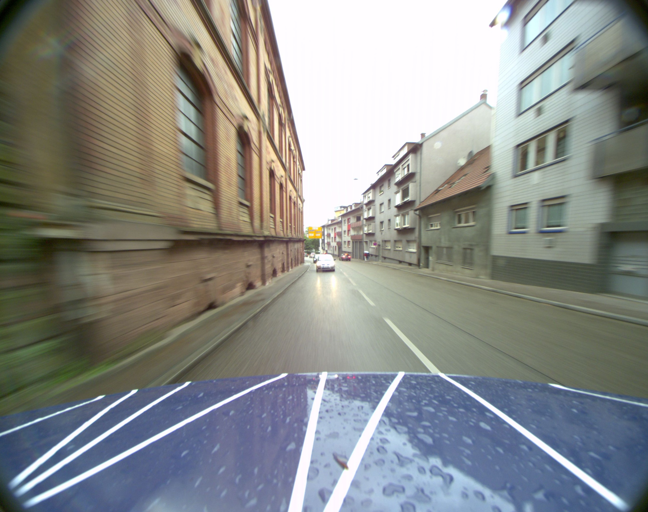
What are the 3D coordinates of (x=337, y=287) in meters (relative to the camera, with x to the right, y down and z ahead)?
(0.62, 1.47, 11.35)

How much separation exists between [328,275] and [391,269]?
29.7ft

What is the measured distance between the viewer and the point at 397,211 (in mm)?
28195

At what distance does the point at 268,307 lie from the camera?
24.6 ft

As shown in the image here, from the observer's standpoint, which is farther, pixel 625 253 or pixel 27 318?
pixel 625 253

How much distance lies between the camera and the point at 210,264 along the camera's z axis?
610 centimetres

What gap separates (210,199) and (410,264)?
22.5 meters

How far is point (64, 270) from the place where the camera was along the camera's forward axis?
2.66 meters

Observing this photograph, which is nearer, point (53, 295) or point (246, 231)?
point (53, 295)

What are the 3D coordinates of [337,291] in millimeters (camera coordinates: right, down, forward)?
(586, 1521, 10650)

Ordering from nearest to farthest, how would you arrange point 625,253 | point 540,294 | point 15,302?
point 15,302
point 625,253
point 540,294

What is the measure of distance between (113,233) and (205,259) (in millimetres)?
2785

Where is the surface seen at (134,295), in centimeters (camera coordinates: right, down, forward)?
(-287, 55, 343)

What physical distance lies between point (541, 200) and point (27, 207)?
46.7 feet

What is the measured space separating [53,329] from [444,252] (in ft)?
62.3

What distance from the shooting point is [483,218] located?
12.8 m

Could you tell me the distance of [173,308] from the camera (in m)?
4.58

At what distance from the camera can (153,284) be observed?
3812 millimetres

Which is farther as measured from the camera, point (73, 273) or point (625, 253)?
point (625, 253)

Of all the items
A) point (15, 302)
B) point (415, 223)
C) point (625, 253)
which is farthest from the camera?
point (415, 223)

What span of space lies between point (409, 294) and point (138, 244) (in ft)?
28.9

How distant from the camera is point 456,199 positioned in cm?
1537

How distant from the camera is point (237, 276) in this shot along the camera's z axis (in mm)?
7923
